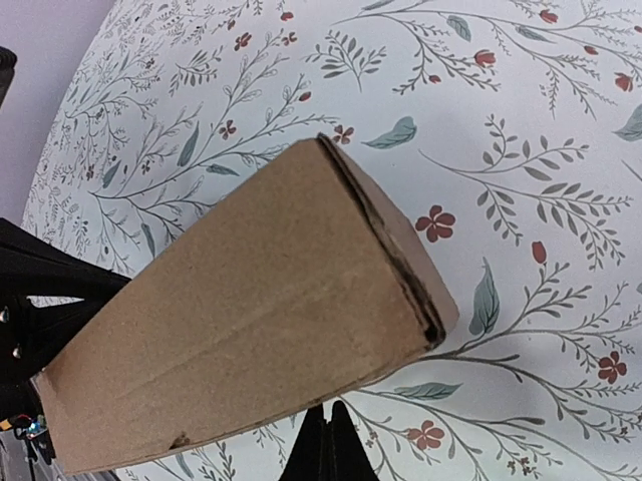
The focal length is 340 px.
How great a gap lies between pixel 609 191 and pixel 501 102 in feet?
0.220

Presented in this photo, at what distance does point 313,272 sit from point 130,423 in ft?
0.261

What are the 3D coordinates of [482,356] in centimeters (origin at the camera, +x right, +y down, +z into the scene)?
(6.8, 5.0, 12.9)

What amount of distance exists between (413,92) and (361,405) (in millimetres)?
157

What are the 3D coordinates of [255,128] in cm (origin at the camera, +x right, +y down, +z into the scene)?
(-4.1, -6.8, 20.2)

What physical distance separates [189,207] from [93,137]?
0.683ft

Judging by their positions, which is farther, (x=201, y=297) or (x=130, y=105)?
(x=130, y=105)

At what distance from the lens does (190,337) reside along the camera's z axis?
0.076 meters

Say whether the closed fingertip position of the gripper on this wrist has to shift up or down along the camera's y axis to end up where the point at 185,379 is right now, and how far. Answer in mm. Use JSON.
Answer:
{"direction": "up", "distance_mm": 18}

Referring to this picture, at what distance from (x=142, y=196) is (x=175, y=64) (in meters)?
0.126

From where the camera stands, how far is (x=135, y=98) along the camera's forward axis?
0.916 ft

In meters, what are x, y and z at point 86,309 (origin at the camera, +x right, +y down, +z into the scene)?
(-0.109, 0.033, 0.130)

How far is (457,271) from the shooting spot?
140 millimetres

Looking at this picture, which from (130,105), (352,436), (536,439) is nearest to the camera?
(352,436)

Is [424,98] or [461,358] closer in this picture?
[461,358]

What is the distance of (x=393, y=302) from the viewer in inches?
2.25

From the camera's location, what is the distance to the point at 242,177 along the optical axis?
0.199m

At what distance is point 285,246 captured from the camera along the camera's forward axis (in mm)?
68

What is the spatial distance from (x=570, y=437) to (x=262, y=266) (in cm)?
14.8

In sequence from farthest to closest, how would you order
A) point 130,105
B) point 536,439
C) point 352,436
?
1. point 130,105
2. point 536,439
3. point 352,436

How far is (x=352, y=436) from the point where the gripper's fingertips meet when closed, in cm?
2.4

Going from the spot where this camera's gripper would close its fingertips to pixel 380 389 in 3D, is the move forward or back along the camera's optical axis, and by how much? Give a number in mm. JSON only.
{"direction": "forward", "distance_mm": 51}

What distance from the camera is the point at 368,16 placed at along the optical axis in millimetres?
183

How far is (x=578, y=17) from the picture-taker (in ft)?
0.414

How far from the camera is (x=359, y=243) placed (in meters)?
0.061

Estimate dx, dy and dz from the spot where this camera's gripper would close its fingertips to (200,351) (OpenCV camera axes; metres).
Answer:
(-0.030, -0.026, -0.019)

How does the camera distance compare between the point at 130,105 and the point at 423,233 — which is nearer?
the point at 423,233
